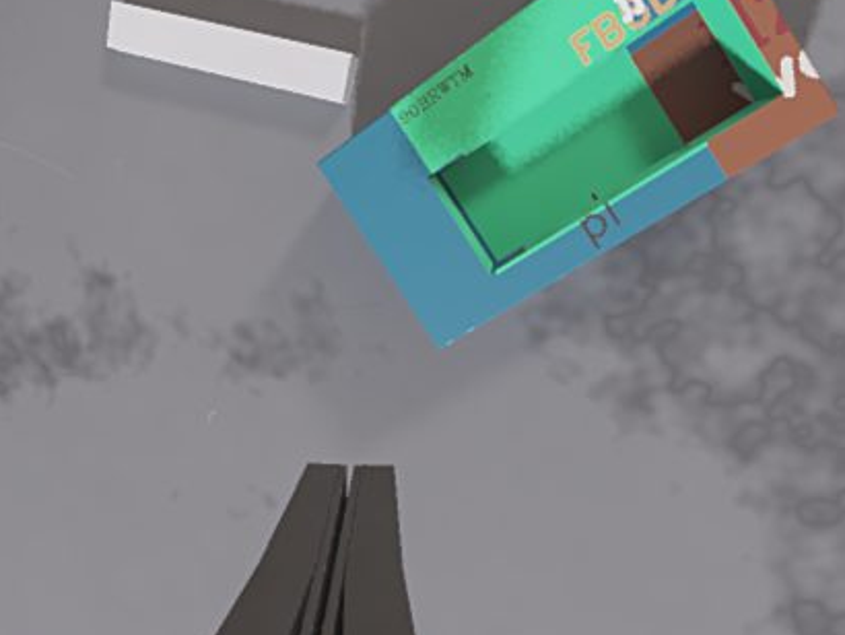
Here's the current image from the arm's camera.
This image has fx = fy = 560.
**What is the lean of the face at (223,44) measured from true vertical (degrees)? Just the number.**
90

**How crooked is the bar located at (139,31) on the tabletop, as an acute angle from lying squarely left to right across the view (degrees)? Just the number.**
14

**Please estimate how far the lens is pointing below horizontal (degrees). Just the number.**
72

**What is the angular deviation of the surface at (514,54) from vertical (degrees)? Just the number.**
90

